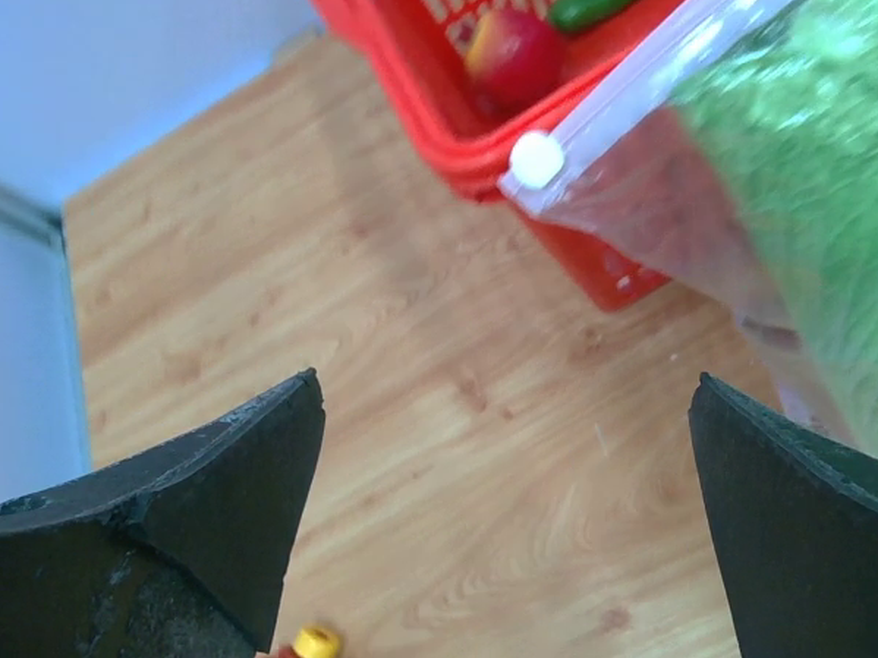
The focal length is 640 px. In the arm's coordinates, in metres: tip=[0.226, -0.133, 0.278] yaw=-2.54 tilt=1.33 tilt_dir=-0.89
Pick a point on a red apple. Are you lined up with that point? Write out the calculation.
Red apple: at (516, 52)
Spot straight below the gripper: (647, 520)
Error right in the picture ≈ -0.057 m
Error up in the picture ≈ 0.317 m
Picture right, in the arm's axes = (cos(yaw), sin(yaw)) = (cos(-2.54), sin(-2.54)) = (-0.824, -0.566)
Picture up, in the arm's axes = (-sin(yaw), cos(yaw)) = (0.566, -0.824)
Move = error right · picture right + error up · picture up = -0.057 · (-0.824, -0.566) + 0.317 · (0.566, -0.824) = (0.226, -0.229) m
Target = tip + move = (0.226, -0.133) + (0.226, -0.229) = (0.452, -0.362) m
Distance to move = √(0.226² + (-0.229)²) = 0.322 m
Lined up (within 0.02 m)? 0.322 ≥ 0.02, so no
